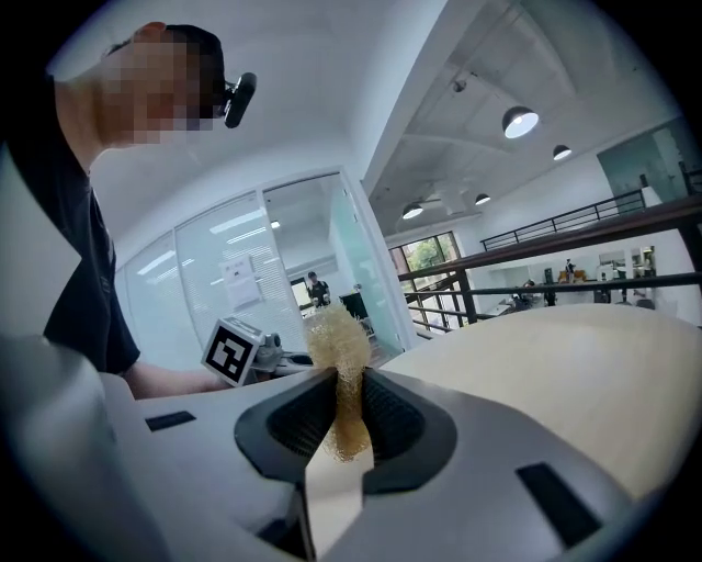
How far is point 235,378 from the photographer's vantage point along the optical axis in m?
0.158

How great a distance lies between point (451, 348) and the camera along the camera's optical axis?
1.642ft

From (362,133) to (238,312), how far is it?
211.3 cm

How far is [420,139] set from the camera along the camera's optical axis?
2538 mm

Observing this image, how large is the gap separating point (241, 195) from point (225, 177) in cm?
38.6

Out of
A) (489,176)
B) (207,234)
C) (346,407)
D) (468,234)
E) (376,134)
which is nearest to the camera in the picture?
(346,407)

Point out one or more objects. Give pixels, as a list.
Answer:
- sponge [335,335]

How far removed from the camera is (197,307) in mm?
1272

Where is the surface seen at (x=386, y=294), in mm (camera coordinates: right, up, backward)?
(360, -106, -1652)

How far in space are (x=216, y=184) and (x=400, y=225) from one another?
435.4 cm

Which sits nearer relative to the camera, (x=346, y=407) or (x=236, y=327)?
(x=346, y=407)

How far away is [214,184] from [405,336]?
267.0cm

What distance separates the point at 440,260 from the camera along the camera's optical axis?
5439 mm

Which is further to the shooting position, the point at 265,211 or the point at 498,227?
the point at 498,227

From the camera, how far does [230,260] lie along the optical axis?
1.368m

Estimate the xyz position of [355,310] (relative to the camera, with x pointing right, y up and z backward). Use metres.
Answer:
(0.078, -0.430, -2.725)

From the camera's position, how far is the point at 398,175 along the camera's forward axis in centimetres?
362.0

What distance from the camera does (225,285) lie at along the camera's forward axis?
4.420ft
